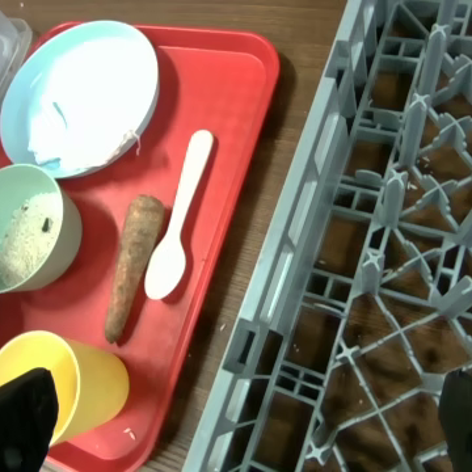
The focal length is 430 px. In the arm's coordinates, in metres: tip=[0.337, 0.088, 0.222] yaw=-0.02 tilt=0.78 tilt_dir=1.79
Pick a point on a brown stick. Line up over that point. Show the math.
Brown stick: at (144, 214)
Where the gripper would land: (319, 383)
Gap right in the image ≈ -0.138 m
Gap up in the image ≈ 0.132 m
Image right, in the arm's axes = (cos(yaw), sin(yaw)) = (cos(-0.02), sin(-0.02)) = (1.000, -0.020)
Image up, in the arm's axes = (-sin(yaw), cos(yaw)) = (0.020, 1.000)
Move = gap right × image right + gap up × image up = -0.138 × (1.000, -0.020) + 0.132 × (0.020, 1.000) = (-0.135, 0.135) m
Target = tip + move = (0.337, 0.088) + (-0.135, 0.135) = (0.202, 0.223) m
Length of the move = √((-0.135)² + 0.135²) = 0.191 m
Lined up before moving (within 0.02 m)? 0.191 ≥ 0.02, so no
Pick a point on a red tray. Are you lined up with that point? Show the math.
Red tray: at (218, 64)
Where the gripper would land: (319, 383)
Gap right in the image ≈ -0.086 m
Gap up in the image ≈ 0.295 m
Image right, in the arm's axes = (cos(yaw), sin(yaw)) = (cos(-0.02), sin(-0.02)) = (1.000, -0.020)
Image up, in the arm's axes = (-sin(yaw), cos(yaw)) = (0.020, 1.000)
Move = gap right × image right + gap up × image up = -0.086 × (1.000, -0.020) + 0.295 × (0.020, 1.000) = (-0.080, 0.297) m
Target = tip + move = (0.337, 0.088) + (-0.080, 0.297) = (0.257, 0.385) m
Length of the move = √((-0.080)² + 0.297²) = 0.308 m
Lined up (within 0.02 m)? 0.308 ≥ 0.02, so no
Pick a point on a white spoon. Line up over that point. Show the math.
White spoon: at (165, 268)
Where the gripper would land: (319, 383)
Gap right in the image ≈ -0.124 m
Gap up in the image ≈ 0.091 m
Image right, in the arm's axes = (cos(yaw), sin(yaw)) = (cos(-0.02), sin(-0.02)) = (1.000, -0.020)
Image up, in the arm's axes = (-sin(yaw), cos(yaw)) = (0.020, 1.000)
Move = gap right × image right + gap up × image up = -0.124 × (1.000, -0.020) + 0.091 × (0.020, 1.000) = (-0.122, 0.093) m
Target = tip + move = (0.337, 0.088) + (-0.122, 0.093) = (0.215, 0.181) m
Length of the move = √((-0.122)² + 0.093²) = 0.153 m
Lined up before moving (within 0.02 m)? 0.153 ≥ 0.02, so no
